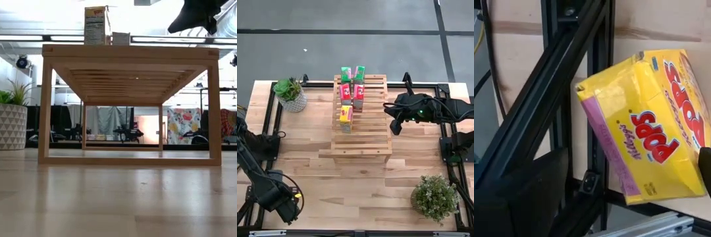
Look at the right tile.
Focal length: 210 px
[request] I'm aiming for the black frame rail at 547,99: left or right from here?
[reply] left
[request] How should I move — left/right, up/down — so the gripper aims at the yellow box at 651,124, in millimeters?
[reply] 6 right, 18 up
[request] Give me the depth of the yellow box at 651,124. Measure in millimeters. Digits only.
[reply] 103
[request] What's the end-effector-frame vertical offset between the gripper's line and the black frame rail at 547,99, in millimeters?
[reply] 20 up
